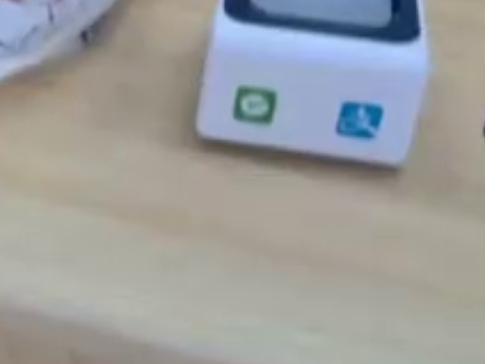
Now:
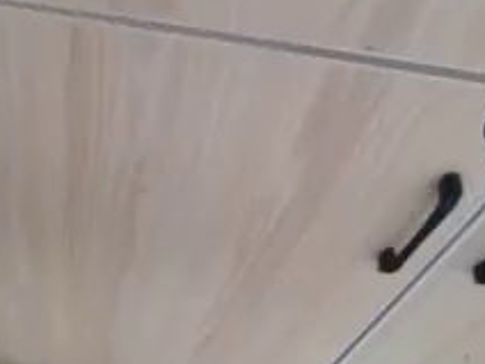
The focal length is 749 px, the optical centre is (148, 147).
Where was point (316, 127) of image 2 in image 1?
out of view
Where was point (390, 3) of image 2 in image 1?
out of view
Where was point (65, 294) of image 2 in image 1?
out of view
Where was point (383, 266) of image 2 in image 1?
out of view
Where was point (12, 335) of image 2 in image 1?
out of view
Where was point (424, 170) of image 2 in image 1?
out of view
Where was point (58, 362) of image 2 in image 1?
out of view
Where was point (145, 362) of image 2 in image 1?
out of view
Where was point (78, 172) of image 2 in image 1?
out of view
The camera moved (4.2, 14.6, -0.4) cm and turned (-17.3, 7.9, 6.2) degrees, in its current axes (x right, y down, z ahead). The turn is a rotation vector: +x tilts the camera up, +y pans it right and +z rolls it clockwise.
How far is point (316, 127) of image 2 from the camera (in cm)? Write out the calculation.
In image 1: out of view, so can't triangulate
Estimated depth ≈ 47.1 cm
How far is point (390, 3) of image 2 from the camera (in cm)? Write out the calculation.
In image 1: out of view, so can't triangulate
Estimated depth ≈ 36.9 cm
